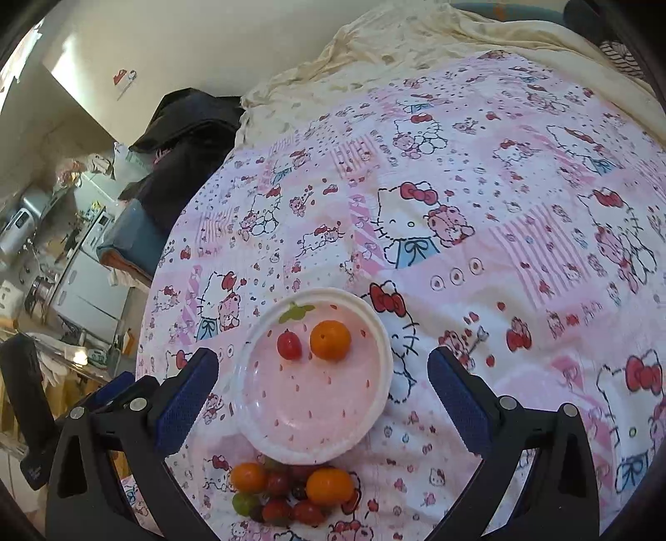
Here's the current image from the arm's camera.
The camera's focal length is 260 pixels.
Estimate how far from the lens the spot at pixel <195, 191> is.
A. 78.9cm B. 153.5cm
A

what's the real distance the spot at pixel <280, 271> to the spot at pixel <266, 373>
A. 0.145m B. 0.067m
A

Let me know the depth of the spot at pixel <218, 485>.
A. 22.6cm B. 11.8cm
A

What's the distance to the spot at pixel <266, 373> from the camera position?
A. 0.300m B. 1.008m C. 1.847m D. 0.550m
A

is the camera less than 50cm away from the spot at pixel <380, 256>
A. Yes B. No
A

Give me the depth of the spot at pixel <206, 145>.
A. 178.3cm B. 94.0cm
B

